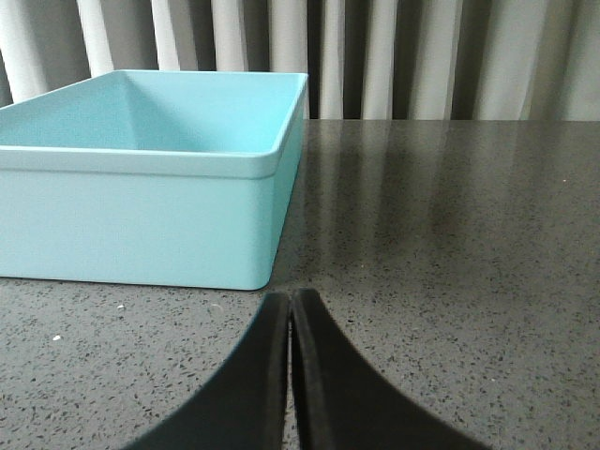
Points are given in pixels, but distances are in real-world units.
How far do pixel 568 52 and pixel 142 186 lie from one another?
69.2cm

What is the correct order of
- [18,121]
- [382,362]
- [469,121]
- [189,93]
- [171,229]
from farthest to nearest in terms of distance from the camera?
[469,121] → [189,93] → [18,121] → [171,229] → [382,362]

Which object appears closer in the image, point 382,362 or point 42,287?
point 382,362

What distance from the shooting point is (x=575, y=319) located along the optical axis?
0.952 feet

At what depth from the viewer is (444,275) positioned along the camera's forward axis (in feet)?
1.102

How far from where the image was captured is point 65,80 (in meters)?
0.777

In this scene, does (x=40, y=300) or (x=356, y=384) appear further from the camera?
(x=40, y=300)

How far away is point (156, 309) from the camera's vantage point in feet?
0.993

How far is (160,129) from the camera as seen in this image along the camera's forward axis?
0.599 metres

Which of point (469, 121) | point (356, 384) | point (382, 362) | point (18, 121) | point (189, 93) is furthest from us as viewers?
point (469, 121)

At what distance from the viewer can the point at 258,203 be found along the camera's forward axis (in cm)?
27.8

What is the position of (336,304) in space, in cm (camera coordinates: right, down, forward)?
(2.4, 6.7, 30.7)

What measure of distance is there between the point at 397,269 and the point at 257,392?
11.18 inches

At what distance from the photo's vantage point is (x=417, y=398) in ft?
0.777

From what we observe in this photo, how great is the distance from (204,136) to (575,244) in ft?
1.390

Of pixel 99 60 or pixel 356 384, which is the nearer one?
pixel 356 384

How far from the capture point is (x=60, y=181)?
283mm

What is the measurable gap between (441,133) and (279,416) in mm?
643

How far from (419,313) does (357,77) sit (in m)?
0.533

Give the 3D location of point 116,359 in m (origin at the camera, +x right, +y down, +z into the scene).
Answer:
(-0.105, 0.088, 0.264)

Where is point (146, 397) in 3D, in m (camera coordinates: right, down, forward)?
(-0.080, 0.100, 0.240)

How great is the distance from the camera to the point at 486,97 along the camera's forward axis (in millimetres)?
735

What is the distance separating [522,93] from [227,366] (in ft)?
2.482
